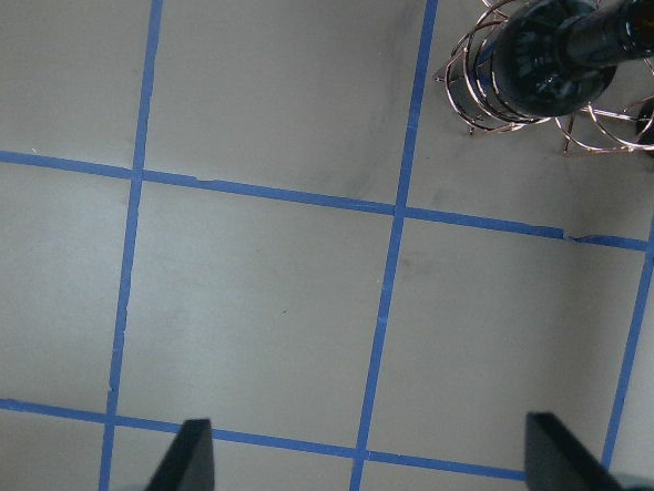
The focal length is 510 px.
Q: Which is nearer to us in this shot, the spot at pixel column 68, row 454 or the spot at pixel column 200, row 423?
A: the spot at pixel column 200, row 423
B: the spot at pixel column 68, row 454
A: A
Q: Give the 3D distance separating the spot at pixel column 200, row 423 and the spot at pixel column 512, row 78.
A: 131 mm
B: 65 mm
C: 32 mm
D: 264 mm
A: D
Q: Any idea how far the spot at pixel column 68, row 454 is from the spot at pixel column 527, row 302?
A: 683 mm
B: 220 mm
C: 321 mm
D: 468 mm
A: D
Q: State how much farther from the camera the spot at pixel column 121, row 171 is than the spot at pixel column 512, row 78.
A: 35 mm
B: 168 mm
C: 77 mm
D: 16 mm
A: B
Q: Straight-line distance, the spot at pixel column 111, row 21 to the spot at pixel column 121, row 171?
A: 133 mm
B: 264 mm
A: A
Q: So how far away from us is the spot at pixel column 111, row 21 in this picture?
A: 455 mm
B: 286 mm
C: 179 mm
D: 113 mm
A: A
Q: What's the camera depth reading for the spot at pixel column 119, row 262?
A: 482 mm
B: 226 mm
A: A
